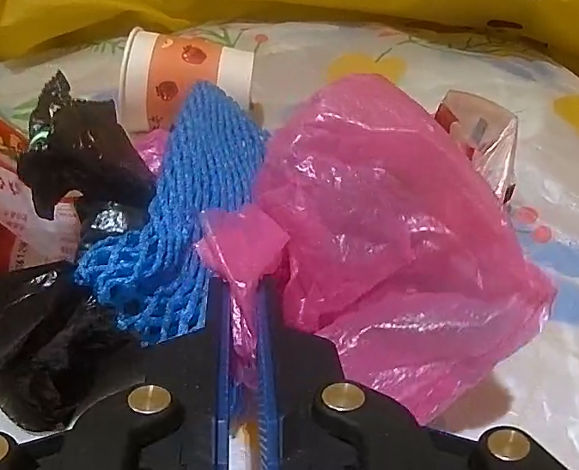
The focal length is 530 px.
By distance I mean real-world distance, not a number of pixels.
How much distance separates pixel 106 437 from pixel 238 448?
0.111m

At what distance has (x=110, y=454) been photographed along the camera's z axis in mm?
69

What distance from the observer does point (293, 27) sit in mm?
438

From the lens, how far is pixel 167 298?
0.516ft

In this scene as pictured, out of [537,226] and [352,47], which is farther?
[352,47]

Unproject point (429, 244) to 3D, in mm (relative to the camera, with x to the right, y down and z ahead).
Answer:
(37, 3, 139)

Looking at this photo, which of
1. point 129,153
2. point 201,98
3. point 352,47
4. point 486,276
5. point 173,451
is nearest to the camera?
point 173,451

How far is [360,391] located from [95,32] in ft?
1.520

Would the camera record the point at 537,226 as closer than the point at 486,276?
No

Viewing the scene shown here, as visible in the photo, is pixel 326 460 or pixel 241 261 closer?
pixel 326 460

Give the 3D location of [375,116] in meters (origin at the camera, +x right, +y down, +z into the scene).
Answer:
(0.025, -0.034, 0.148)

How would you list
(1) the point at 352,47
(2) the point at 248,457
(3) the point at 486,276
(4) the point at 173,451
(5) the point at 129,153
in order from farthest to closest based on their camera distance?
(1) the point at 352,47, (5) the point at 129,153, (2) the point at 248,457, (3) the point at 486,276, (4) the point at 173,451

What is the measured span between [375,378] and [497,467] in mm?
89

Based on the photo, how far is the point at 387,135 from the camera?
14.4 cm

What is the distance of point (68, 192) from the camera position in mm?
186

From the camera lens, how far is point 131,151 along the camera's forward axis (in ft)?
0.637

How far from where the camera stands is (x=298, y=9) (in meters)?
0.439

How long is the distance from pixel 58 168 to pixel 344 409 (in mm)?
139

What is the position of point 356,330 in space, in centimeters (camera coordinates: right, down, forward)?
(2.0, 2.9, 15.6)

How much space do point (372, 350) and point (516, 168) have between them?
0.192 m

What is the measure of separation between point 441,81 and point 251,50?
0.519ft

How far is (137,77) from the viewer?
0.306 metres

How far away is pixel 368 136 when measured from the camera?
14.4 cm
